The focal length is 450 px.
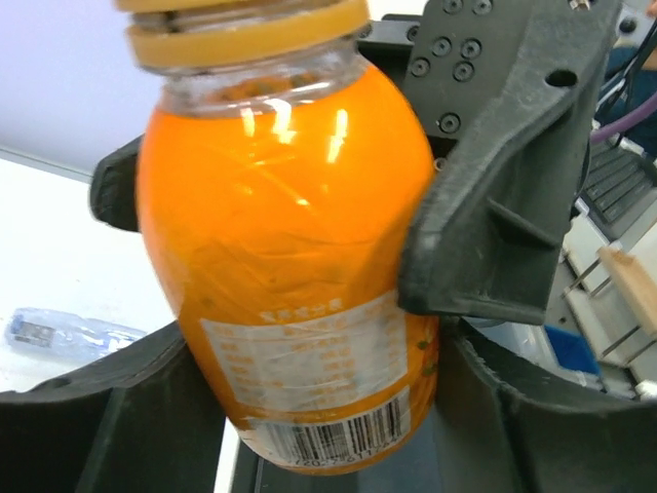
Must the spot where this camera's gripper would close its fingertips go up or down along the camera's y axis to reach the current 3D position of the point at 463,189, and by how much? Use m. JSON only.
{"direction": "up", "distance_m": 0.029}

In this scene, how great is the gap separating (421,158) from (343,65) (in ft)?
0.07

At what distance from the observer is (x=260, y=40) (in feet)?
0.23

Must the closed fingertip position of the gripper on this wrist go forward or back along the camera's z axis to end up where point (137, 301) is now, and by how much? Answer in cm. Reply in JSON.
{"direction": "forward", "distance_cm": 53.5}

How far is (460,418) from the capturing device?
0.09 metres

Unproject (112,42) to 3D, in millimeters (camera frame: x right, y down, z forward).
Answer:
(-354, -335, 742)

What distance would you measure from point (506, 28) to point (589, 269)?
3.01 meters

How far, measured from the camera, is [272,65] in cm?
7.1

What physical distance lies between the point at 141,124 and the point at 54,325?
42.3 cm

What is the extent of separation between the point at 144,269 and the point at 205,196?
0.72 m

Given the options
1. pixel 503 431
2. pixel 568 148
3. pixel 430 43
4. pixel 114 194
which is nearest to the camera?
pixel 503 431

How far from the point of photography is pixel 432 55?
0.15 m

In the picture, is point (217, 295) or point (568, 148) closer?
point (217, 295)

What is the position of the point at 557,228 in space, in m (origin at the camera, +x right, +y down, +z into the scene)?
(0.064, -0.005, 0.122)

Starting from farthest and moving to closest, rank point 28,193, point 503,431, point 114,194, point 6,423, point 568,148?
point 28,193
point 568,148
point 114,194
point 503,431
point 6,423

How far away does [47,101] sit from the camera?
0.81 meters

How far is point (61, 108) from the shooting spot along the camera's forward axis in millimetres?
820

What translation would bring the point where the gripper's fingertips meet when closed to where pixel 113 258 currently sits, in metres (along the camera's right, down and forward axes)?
(-0.348, 0.000, 0.580)

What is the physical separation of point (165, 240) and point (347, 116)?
38 millimetres

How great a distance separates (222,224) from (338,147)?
0.02 meters

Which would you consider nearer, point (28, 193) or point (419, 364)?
point (419, 364)

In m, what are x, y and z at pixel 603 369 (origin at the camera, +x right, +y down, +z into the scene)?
(1.439, 0.642, 2.242)

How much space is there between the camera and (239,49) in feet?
0.23

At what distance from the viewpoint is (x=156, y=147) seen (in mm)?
79

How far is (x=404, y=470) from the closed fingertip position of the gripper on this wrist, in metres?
0.58

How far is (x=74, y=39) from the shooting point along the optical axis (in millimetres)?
741

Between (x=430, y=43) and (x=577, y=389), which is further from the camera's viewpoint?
(x=430, y=43)
